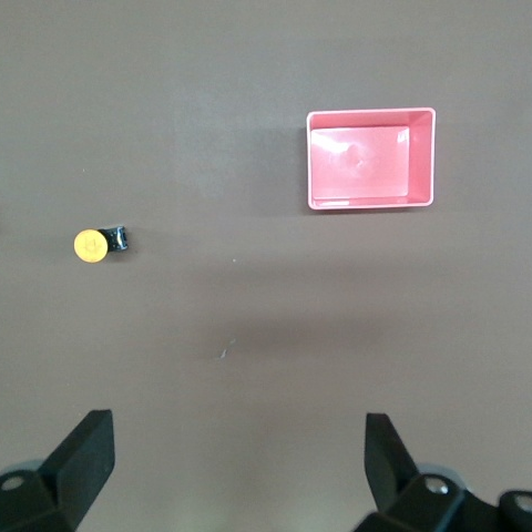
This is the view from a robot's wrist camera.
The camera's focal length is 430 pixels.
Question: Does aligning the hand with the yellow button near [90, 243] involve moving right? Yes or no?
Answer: no

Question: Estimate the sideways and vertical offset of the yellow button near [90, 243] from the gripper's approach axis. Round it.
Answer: 20 centimeters left and 5 centimeters up

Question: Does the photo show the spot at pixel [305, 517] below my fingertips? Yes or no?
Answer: yes

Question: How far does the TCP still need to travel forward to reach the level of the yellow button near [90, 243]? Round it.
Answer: 35 centimeters

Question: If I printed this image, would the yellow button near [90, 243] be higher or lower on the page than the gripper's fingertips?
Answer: higher

